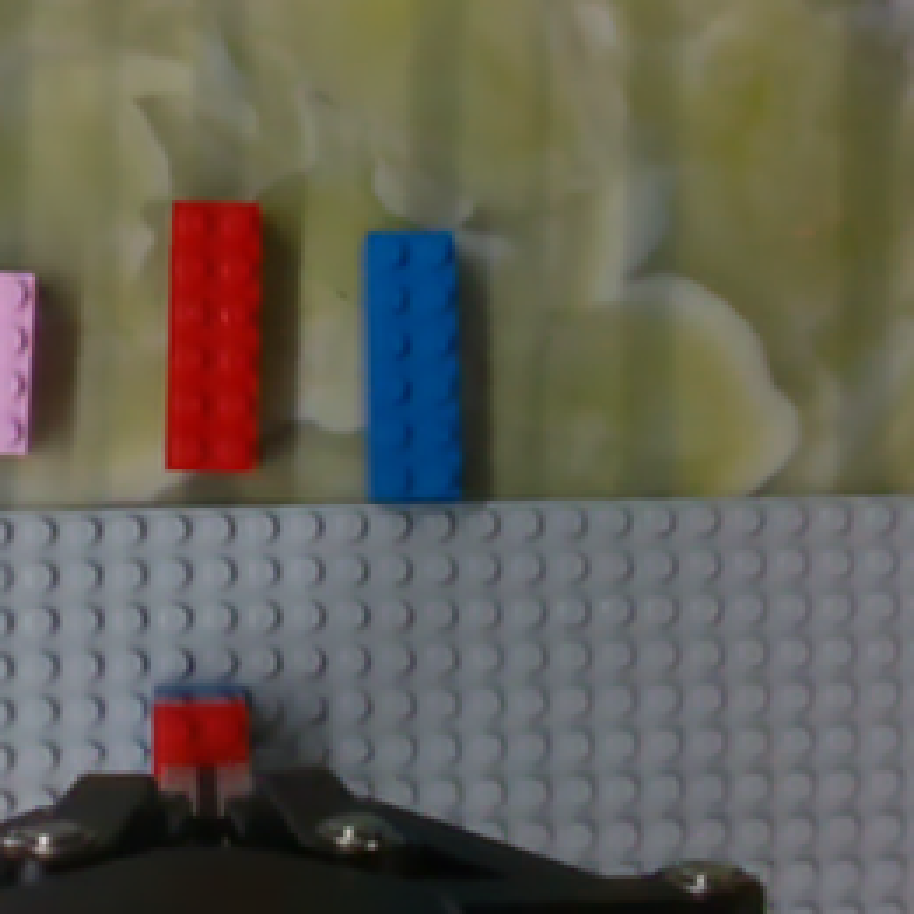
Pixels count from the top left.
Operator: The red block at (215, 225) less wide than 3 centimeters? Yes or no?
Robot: yes
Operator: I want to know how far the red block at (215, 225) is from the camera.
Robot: approximately 26.9 centimeters
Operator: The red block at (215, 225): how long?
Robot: approximately 4.5 centimeters
